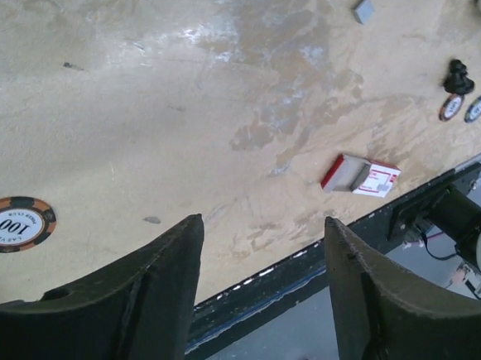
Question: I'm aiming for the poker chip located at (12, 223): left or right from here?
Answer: Left.

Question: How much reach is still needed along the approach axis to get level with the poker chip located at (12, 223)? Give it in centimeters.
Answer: Approx. 2.7 cm.

